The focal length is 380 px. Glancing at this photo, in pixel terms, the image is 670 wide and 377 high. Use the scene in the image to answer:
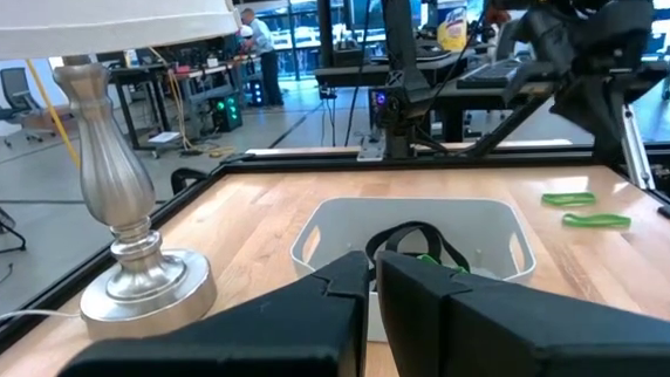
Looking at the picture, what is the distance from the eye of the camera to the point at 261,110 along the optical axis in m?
4.89

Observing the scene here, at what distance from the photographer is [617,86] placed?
42.9 cm

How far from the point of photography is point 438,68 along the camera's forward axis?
1202 mm

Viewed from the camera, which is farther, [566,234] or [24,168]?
[24,168]

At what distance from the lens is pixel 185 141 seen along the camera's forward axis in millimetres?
3798

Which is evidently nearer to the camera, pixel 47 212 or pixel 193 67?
pixel 47 212

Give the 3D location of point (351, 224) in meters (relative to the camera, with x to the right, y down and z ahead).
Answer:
(0.019, 0.041, 0.429)

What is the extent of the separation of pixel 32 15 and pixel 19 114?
16.585 feet

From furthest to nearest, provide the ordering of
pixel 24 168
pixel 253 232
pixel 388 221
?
1. pixel 24 168
2. pixel 253 232
3. pixel 388 221

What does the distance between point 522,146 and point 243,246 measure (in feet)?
1.88

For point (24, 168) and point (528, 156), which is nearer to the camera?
point (528, 156)

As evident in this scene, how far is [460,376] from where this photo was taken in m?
0.06

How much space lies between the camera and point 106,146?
32.9cm

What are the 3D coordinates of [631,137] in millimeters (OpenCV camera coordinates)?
(476, -81, 607)

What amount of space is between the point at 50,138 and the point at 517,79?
5.57 meters

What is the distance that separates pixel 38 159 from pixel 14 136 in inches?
24.12

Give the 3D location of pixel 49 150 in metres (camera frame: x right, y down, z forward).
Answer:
(-3.502, -0.466, 4.590)

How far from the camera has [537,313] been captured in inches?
2.13

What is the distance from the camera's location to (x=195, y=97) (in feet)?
13.38

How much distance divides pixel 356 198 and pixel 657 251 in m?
0.34

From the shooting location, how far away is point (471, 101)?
1145 millimetres

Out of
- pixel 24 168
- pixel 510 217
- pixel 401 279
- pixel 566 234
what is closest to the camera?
pixel 401 279

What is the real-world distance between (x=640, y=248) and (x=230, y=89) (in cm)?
420.3
